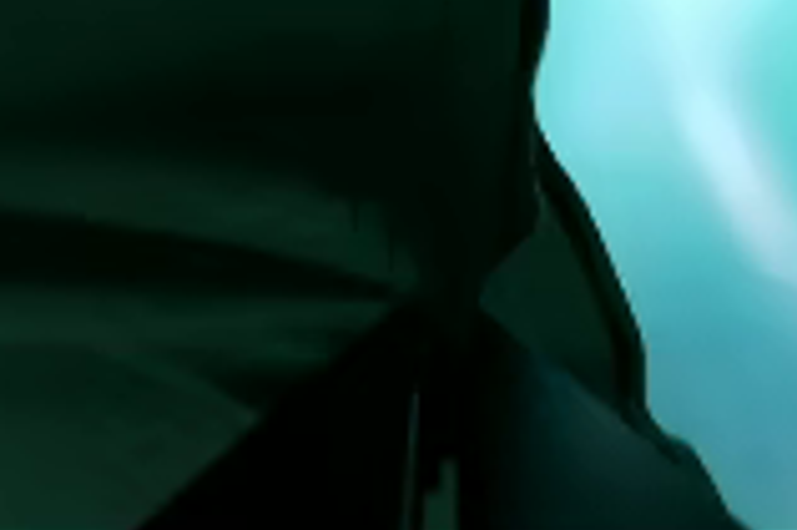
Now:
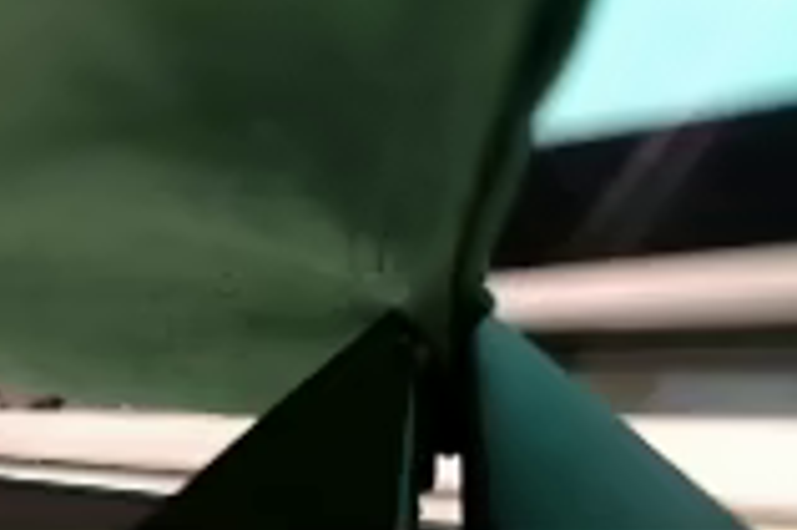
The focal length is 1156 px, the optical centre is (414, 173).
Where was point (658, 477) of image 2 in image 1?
on the gripper
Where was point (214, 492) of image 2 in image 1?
on the gripper
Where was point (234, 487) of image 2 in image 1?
on the gripper
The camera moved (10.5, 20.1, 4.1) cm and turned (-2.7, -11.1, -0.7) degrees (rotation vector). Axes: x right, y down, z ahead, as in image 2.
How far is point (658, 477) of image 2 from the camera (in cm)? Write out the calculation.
In image 1: it moves with the camera, so can't triangulate
Depth by eye ≈ 11.0 cm
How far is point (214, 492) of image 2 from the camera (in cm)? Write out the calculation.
In image 1: it moves with the camera, so can't triangulate
Depth by eye ≈ 10.5 cm
